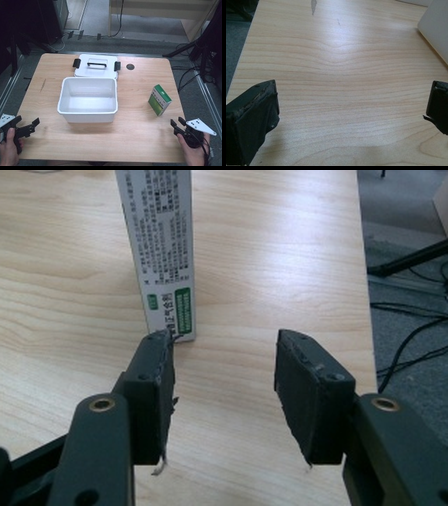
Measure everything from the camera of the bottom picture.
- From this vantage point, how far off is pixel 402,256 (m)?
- about 1.330 m
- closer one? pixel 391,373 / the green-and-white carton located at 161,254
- the green-and-white carton located at 161,254
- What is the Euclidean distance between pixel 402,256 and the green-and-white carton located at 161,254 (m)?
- about 1.455 m
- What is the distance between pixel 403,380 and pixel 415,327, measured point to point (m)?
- about 0.241 m
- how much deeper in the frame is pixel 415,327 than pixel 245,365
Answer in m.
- about 0.887 m
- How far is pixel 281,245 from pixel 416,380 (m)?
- about 0.868 m
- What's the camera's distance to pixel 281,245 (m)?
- about 0.267 m
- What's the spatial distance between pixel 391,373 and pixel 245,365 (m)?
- about 0.902 m
